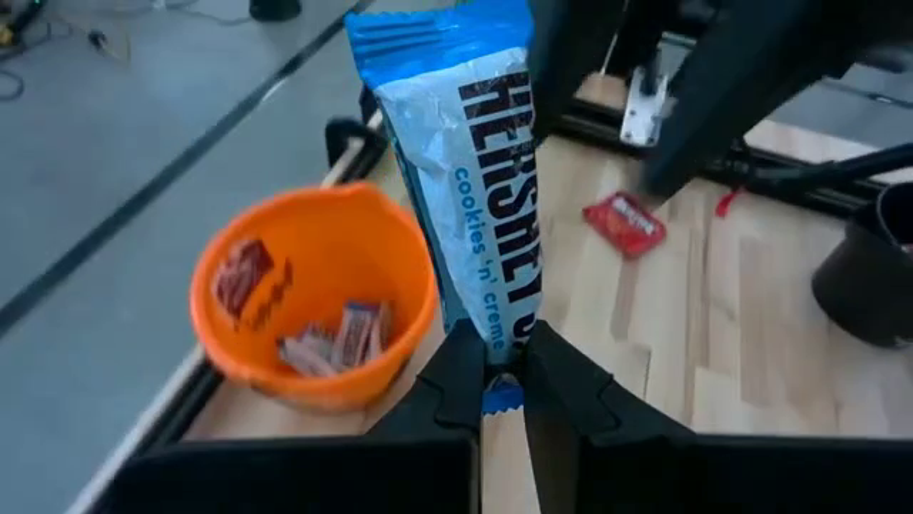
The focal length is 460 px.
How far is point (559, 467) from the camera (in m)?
0.08
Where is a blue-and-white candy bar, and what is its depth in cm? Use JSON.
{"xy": [471, 157], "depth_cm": 8.3}
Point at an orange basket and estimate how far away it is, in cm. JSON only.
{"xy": [315, 299], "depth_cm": 42.5}
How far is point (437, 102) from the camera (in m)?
0.08
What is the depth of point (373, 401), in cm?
40.4
